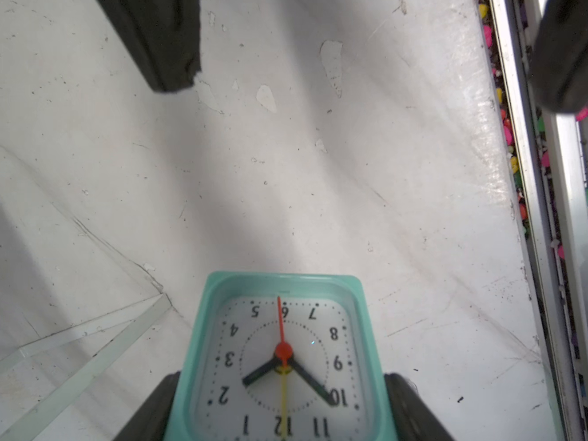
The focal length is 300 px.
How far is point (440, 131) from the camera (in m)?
0.181
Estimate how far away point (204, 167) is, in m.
0.221
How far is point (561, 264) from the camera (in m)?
0.204
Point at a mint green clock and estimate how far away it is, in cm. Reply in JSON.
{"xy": [281, 421], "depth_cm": 8.0}
